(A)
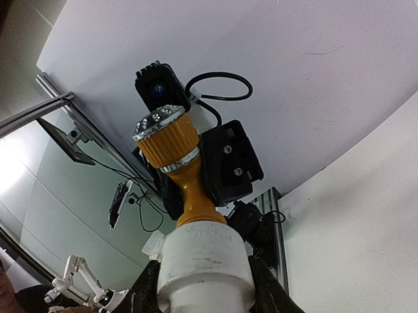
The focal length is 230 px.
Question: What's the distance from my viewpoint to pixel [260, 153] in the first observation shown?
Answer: The camera is 67.1 cm from pixel [260, 153] in the first observation shown.

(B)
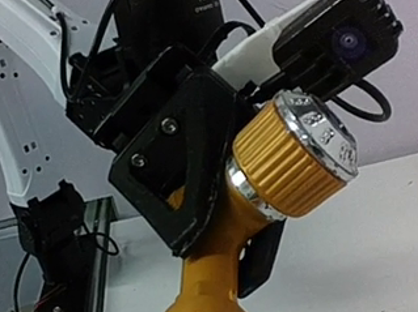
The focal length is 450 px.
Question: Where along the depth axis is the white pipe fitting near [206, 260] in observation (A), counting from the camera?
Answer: Roughly 7.2 cm from the viewpoint.

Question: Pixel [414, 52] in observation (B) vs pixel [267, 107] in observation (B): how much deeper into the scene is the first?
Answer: by 60.0 cm

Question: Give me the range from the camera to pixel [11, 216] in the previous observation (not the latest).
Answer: Approximately 193.7 cm.

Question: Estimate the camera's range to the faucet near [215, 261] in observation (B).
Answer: Roughly 14.3 cm.

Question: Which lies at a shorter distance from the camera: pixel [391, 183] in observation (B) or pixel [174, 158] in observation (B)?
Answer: Should be pixel [174, 158] in observation (B).

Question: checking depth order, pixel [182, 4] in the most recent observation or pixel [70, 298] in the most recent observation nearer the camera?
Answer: Pixel [182, 4] in the most recent observation sits closer.

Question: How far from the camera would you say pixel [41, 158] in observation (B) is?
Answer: It's 51.4 cm away.

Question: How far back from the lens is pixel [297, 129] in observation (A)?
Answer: 61.2 cm from the camera.

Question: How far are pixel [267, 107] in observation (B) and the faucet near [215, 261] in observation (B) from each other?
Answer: That's roughly 5.5 cm.

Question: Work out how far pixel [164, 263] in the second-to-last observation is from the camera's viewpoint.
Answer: Roughly 8.1 cm from the viewpoint.

